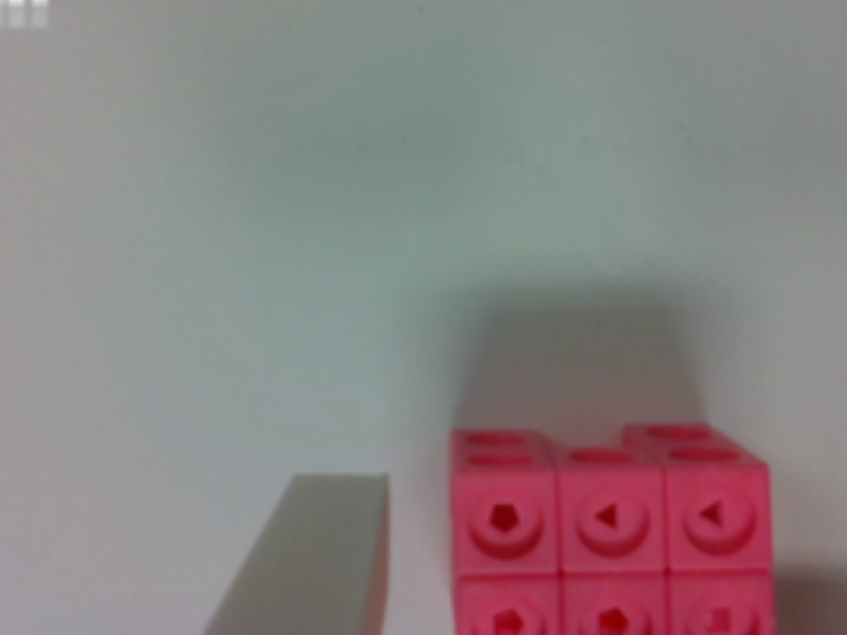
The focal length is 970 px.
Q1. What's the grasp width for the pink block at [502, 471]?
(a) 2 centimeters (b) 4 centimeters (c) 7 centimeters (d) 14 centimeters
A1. a

